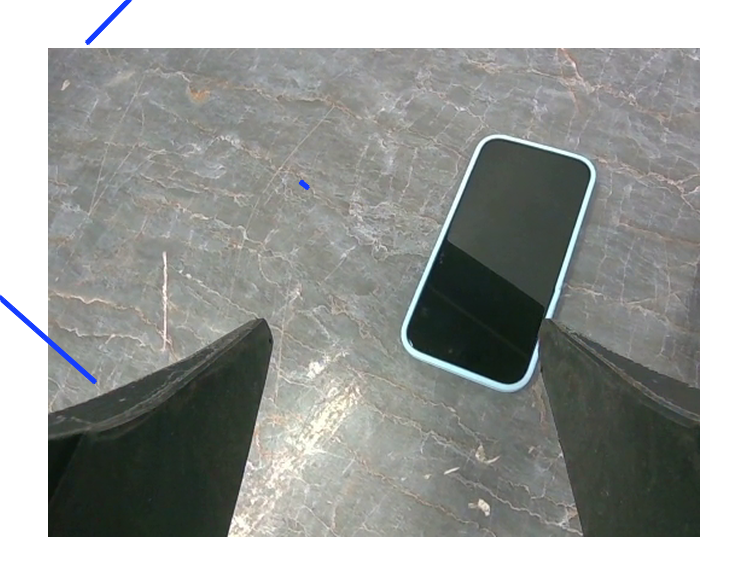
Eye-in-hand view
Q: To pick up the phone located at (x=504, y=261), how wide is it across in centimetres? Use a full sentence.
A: The true width of the phone located at (x=504, y=261) is 8 centimetres.
